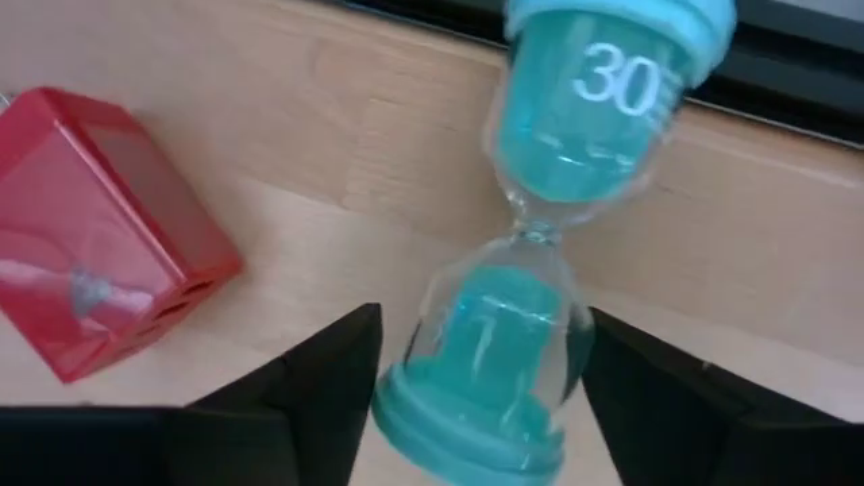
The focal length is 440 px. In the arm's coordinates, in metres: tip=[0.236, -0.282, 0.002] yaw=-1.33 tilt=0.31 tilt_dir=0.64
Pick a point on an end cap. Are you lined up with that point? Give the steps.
End cap: pixel (458, 425)
Spot straight below the gripper: (476, 323)
Offset right in the picture ≈ -0.002 m
Offset up in the picture ≈ -0.013 m
Picture right, in the arm's axes = (cos(yaw), sin(yaw)) = (cos(-1.33), sin(-1.33)) = (0.238, -0.971)
Picture up, in the arm's axes = (-sin(yaw), cos(yaw)) = (0.971, 0.238)
Move = offset right × picture right + offset up × picture up = -0.002 × (0.238, -0.971) + (-0.013) × (0.971, 0.238) = (-0.013, -0.001) m
New position = tip + move = (0.236, -0.282) + (-0.013, -0.001) = (0.223, -0.283) m
Distance to move = √((-0.013)² + (-0.001)²) = 0.013 m
Lined up (within 0.02 m)? 0.013 < 0.02, so yes
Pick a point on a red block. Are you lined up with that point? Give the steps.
Red block: pixel (96, 243)
Spot straight below the gripper: (476, 323)
Offset right in the picture ≈ -0.084 m
Offset up in the picture ≈ 0.021 m
Picture right, in the arm's axes = (cos(yaw), sin(yaw)) = (cos(-1.33), sin(-1.33)) = (0.238, -0.971)
Picture up, in the arm's axes = (-sin(yaw), cos(yaw)) = (0.971, 0.238)
Move = offset right × picture right + offset up × picture up = -0.084 × (0.238, -0.971) + 0.021 × (0.971, 0.238) = (0.000, 0.087) m
New position = tip + move = (0.236, -0.282) + (0.000, 0.087) = (0.236, -0.195) m
Distance to move = √(0.000² + 0.087²) = 0.087 m
Lined up (within 0.02 m)? 0.087 ≥ 0.02, so no
